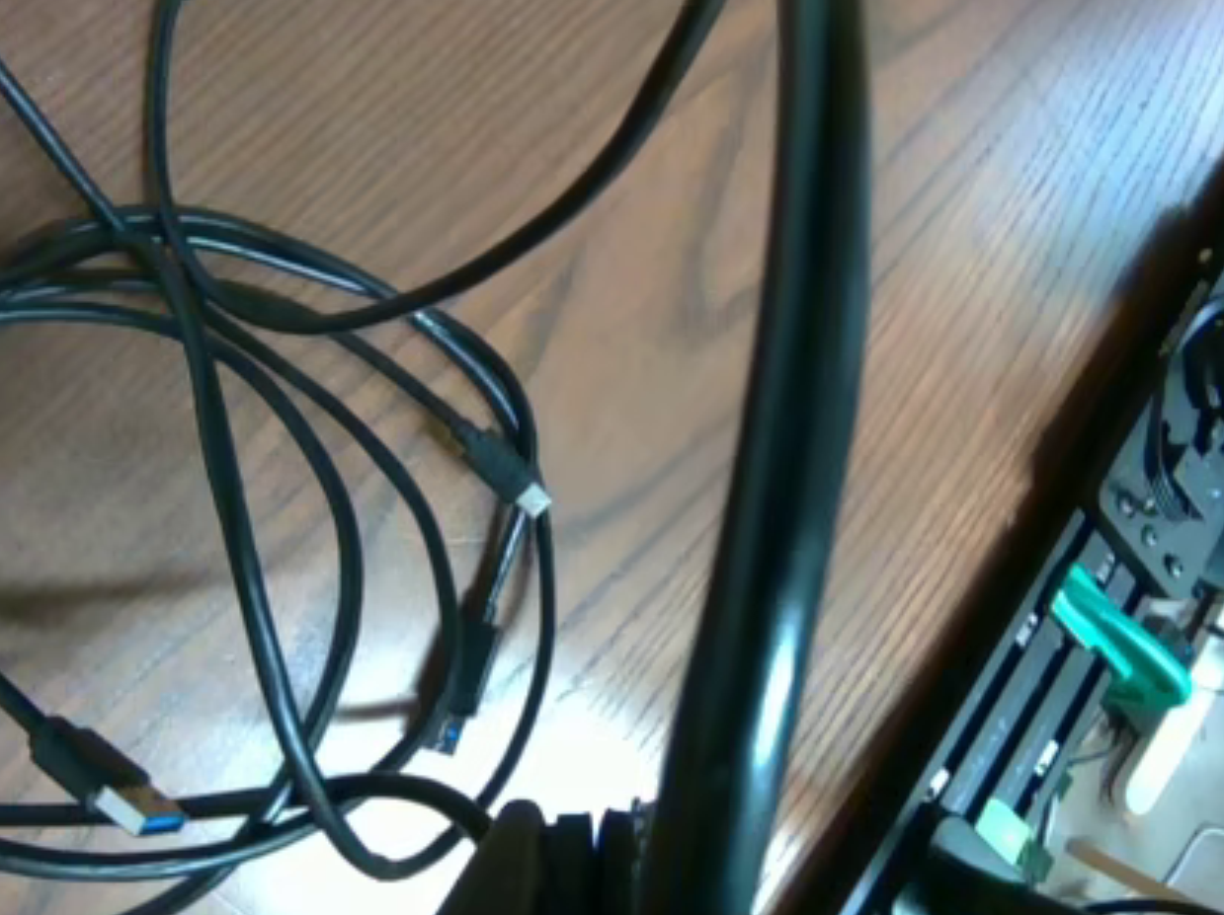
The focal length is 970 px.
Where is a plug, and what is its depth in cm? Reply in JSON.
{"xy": [69, 750], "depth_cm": 22.0}
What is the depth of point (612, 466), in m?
0.309
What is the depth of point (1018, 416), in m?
0.390
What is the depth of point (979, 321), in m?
0.381
